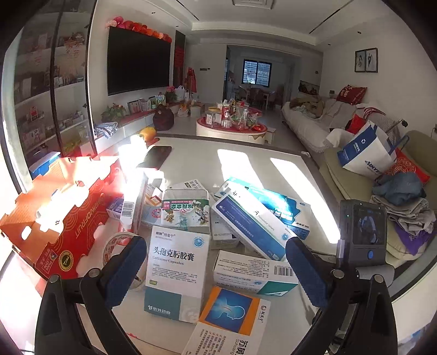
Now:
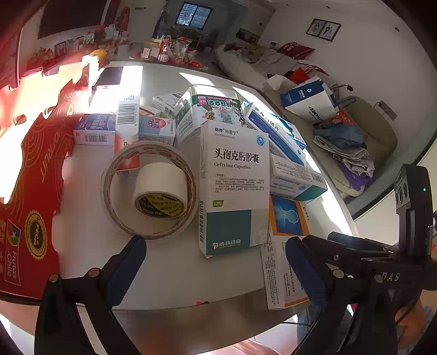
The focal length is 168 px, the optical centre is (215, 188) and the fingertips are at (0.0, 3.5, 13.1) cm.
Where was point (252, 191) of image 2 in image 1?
[184, 281]
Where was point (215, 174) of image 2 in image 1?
[153, 263]
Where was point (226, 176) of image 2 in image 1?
[160, 267]
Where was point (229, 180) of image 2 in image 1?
[162, 270]
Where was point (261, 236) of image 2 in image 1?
[191, 317]
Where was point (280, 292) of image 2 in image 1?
out of view
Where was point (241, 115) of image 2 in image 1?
[202, 215]
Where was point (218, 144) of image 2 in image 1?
[157, 243]
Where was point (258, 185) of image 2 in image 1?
[190, 278]
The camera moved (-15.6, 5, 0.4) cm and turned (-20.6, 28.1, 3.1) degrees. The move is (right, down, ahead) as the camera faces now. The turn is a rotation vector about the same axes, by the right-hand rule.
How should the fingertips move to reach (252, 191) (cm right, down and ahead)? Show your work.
In image 1: (184, 281)
Lens distortion: significant, but it mostly cancels in the depth
Without the rotation = (184, 281) rotated by (20.6, -28.1, -3.1) degrees = (97, 227)
Shift in x = 97 - 252 = -155 px
Pixels from centre = 97 - 215 = -118 px
Depth = (focal length · move right - pixels from centre · move ahead) / shift = (168 · (-15.6) - (-118) · 0.4) / (-155) = (-2620.8 - (-47.2)) / (-155) = -2573.6 / (-155) = 16.6 cm
Right of the camera = (x - centre x) · depth / focal length = (252 - 215) · 16.6 / 168 = 3.7 cm
Down from the camera = (y - centre y) · depth / focal length = (191 - 188) · 16.6 / 168 = 0.3 cm
Offset = (right, down, depth) - fingertips = (3.7, 0.3, 16.6) - (0.0, 3.5, 13.1) = (3.7, -3.2, 3.5) cm
Is that point where the fingertips would close? no
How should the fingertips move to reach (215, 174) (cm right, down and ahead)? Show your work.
In image 1: (153, 263)
Lens distortion: significant, but it mostly cancels in the depth
Without the rotation = (153, 263) rotated by (20.6, -28.1, -3.1) degrees = (47, 218)
Shift in x = 47 - 215 = -168 px
Pixels from centre = 47 - 215 = -168 px
Depth = (focal length · move right - pixels from centre · move ahead) / shift = (168 · (-15.6) - (-168) · 0.4) / (-168) = (-2620.8 - (-67.2)) / (-168) = -2553.6 / (-168) = 15.2 cm
Right of the camera = (x - centre x) · depth / focal length = (215 - 215) · 15.2 / 168 = 0.0 cm
Down from the camera = (y - centre y) · depth / focal length = (174 - 188) · 15.2 / 168 = -1.3 cm
Offset = (right, down, depth) - fingertips = (0.0, -1.3, 15.2) - (0.0, 3.5, 13.1) = (0.0, -4.8, 2.1) cm
Is that point where the fingertips would close? no
